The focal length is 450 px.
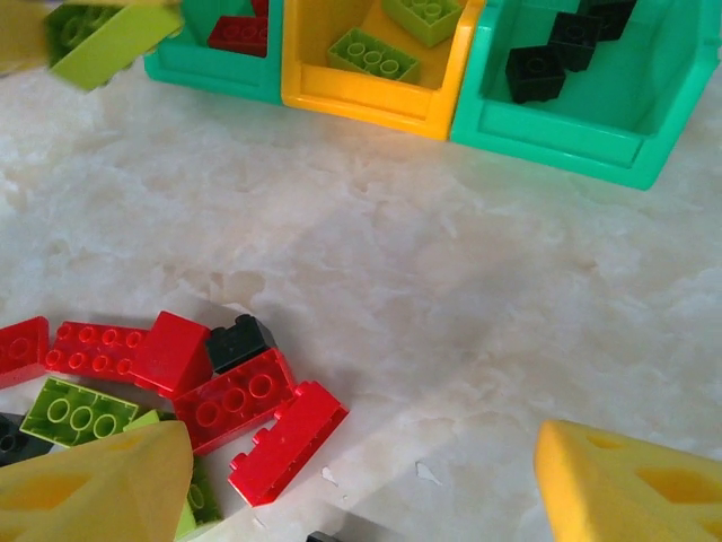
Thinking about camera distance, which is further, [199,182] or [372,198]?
[199,182]

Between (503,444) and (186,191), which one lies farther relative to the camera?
(186,191)

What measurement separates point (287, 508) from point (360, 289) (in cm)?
13.0

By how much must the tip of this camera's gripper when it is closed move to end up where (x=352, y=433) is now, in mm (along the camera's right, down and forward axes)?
(-5, 52, 153)

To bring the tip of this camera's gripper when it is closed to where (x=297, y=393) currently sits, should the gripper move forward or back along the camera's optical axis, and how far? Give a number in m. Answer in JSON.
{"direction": "forward", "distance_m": 0.139}

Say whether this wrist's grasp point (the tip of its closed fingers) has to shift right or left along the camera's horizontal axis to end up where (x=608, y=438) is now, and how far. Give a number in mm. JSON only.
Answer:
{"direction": "right", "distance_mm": 45}

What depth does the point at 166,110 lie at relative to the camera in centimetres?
36.5

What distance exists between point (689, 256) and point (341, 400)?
22.3 centimetres

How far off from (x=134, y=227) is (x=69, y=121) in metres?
0.14

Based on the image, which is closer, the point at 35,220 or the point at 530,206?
the point at 530,206

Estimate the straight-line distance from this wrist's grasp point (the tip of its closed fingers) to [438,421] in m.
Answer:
0.16

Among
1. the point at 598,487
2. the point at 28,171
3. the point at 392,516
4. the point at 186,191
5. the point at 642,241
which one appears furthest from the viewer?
the point at 28,171

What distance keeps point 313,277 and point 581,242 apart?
17.0 centimetres

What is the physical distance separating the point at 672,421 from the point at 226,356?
23.8cm

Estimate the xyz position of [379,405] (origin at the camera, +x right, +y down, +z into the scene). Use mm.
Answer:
(10, 73, 250)

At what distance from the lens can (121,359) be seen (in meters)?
0.26

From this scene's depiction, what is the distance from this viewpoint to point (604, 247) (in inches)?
10.66

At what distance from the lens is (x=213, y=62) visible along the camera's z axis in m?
0.32

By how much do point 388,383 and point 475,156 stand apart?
16.7 cm

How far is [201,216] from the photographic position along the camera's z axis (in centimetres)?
31.8

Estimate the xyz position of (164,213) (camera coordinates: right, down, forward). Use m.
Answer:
(-0.144, -0.045, 0.323)

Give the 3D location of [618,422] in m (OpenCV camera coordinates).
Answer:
(0.136, 0.077, 0.231)

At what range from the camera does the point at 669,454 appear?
0.07 metres

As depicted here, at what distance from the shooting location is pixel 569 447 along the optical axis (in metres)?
0.08

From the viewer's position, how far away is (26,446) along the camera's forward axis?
0.25 metres

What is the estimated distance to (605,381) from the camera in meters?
0.24

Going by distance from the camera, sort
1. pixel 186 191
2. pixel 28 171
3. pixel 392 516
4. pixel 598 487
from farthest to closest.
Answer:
pixel 28 171 > pixel 186 191 > pixel 392 516 > pixel 598 487
